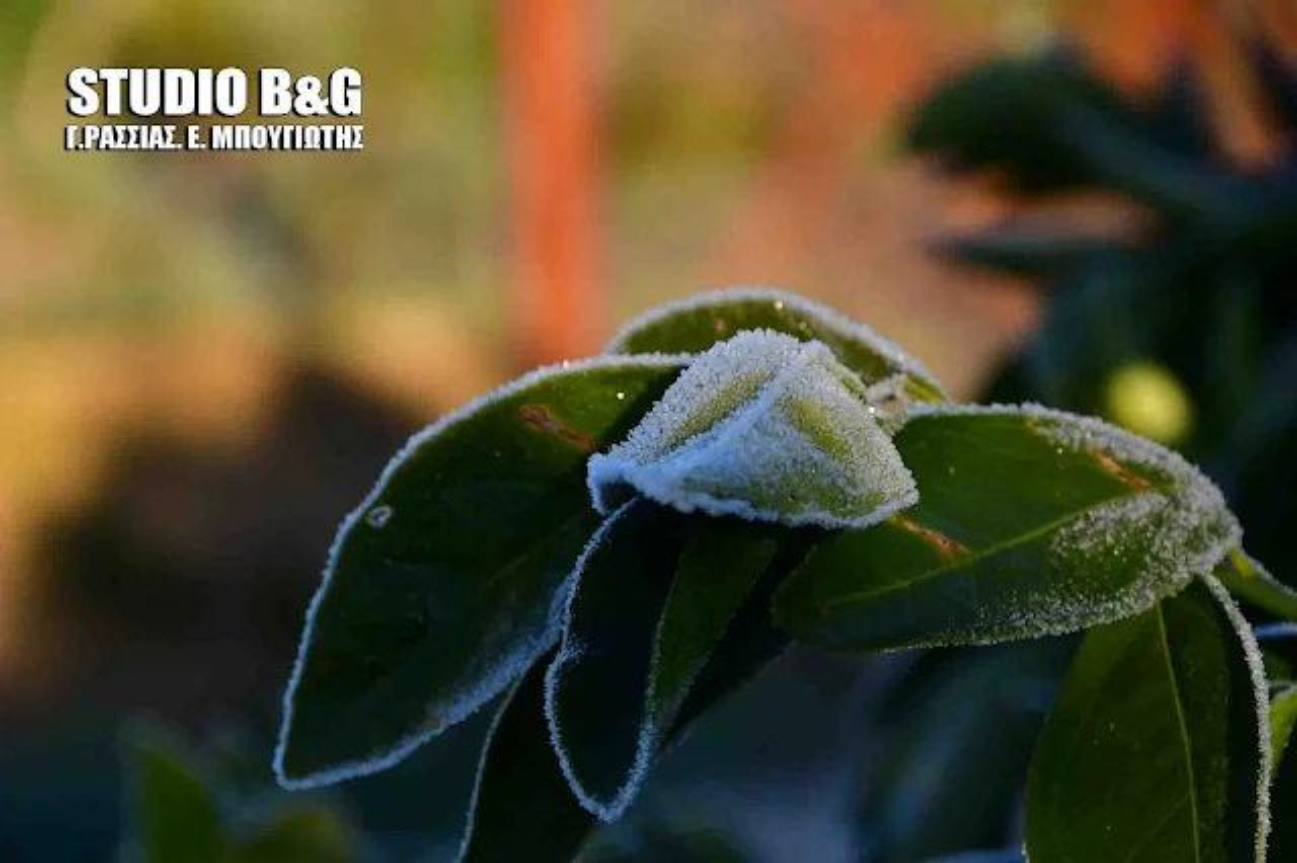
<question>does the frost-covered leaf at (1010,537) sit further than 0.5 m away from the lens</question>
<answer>no</answer>
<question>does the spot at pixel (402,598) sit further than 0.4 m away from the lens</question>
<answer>no</answer>
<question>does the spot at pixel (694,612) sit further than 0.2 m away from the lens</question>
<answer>yes</answer>
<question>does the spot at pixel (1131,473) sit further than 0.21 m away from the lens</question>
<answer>yes</answer>
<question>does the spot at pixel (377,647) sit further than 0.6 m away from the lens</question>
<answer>no</answer>
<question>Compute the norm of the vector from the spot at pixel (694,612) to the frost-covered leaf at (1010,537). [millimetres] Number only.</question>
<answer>48</answer>
